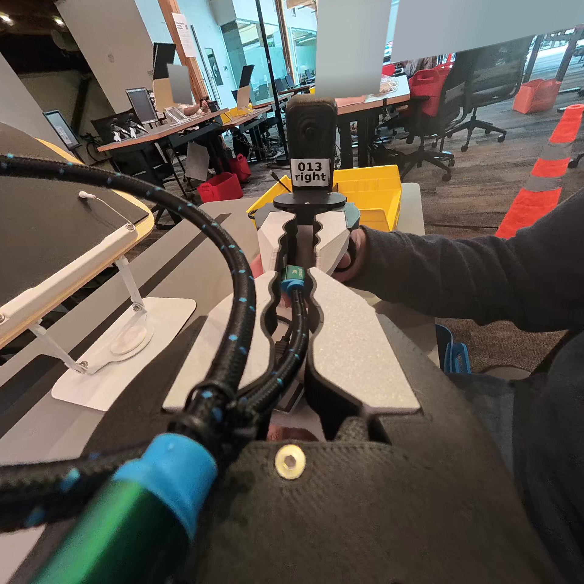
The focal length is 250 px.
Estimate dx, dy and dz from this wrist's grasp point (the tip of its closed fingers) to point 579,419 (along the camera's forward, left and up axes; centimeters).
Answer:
(4.0, -21.4, -10.6)

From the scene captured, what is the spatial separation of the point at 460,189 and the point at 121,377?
2.585m

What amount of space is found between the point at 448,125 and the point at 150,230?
101.76 inches

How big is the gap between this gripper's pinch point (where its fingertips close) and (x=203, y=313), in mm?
370

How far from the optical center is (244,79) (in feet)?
10.073

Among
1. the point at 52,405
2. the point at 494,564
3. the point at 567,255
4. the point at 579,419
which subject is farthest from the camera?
the point at 52,405

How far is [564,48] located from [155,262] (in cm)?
667.9

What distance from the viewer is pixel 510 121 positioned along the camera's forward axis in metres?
3.100

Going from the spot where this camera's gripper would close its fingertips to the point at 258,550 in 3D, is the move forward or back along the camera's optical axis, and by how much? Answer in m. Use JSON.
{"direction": "back", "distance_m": 0.104}

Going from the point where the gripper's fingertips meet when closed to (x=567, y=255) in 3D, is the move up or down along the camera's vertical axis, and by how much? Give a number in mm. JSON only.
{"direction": "up", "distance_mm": 29}

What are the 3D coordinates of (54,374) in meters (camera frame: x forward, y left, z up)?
(0.428, 0.415, -0.144)

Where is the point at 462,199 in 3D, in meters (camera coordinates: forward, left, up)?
(1.934, -1.346, 0.729)

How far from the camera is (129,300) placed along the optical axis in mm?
554

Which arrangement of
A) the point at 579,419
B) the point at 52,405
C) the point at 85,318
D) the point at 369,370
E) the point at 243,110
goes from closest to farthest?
the point at 369,370, the point at 579,419, the point at 52,405, the point at 85,318, the point at 243,110

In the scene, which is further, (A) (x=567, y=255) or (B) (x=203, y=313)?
(B) (x=203, y=313)

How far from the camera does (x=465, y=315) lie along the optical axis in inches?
13.22

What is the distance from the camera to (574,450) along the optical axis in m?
0.179

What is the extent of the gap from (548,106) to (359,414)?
5.078 m

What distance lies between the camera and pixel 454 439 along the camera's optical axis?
0.184 feet

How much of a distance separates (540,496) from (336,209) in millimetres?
281

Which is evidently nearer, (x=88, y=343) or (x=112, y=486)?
(x=112, y=486)

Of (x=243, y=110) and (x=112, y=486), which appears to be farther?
(x=243, y=110)

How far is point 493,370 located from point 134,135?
2.940 m

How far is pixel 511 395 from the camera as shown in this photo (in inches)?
11.62

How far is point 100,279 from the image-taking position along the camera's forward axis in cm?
194.3

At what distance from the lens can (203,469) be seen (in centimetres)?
4.7

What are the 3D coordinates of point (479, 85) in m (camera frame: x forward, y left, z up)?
(2.372, -1.813, 1.998)
